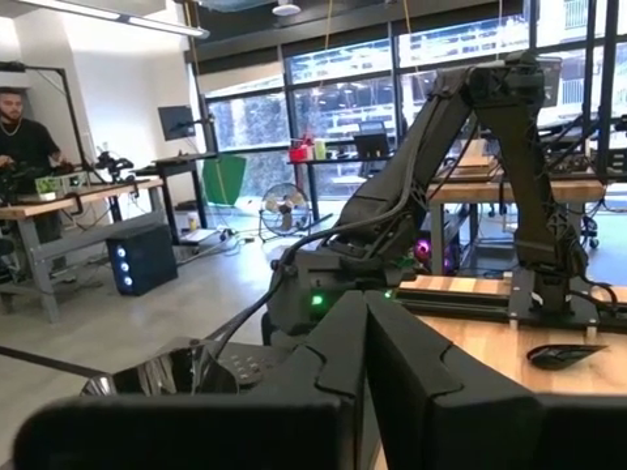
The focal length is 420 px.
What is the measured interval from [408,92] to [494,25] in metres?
1.054

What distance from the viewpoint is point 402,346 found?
0.074 m

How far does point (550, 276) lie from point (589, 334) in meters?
0.099

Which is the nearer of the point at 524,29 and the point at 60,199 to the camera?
the point at 60,199

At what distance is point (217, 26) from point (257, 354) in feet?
18.938

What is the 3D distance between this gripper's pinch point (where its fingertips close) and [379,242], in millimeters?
300

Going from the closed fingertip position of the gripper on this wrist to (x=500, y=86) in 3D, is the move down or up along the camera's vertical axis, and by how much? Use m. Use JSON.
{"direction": "up", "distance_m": 0.189}

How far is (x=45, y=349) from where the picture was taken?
2738mm

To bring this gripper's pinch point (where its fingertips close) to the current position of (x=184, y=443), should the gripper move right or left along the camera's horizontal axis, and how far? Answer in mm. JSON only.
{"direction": "left", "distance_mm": 25}

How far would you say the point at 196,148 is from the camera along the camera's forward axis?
517.0 centimetres

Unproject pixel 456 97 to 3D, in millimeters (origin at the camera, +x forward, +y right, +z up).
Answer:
(457, 156, 150)

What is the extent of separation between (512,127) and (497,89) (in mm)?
67

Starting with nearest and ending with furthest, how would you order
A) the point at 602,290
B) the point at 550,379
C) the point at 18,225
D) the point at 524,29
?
the point at 550,379 < the point at 602,290 < the point at 18,225 < the point at 524,29

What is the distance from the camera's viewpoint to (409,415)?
68 millimetres

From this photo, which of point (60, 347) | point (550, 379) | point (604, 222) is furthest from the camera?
point (604, 222)

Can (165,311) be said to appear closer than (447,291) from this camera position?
No

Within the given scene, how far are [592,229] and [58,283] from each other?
4.602m

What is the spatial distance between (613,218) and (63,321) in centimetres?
463.0

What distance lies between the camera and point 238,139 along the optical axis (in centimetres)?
550.4

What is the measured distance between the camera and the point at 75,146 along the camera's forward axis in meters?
4.188

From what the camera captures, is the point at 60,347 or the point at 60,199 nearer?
the point at 60,347

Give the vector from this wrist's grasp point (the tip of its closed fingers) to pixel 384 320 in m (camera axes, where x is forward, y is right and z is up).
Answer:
(-0.022, 0.001, 0.003)

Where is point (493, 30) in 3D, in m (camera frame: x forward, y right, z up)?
(4.251, 1.833, 2.085)

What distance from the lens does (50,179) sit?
320.1 cm

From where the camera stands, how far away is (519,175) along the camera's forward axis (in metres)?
0.563

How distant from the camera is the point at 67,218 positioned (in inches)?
143.30

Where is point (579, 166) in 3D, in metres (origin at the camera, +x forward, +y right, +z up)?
(2.107, 1.358, 0.350)
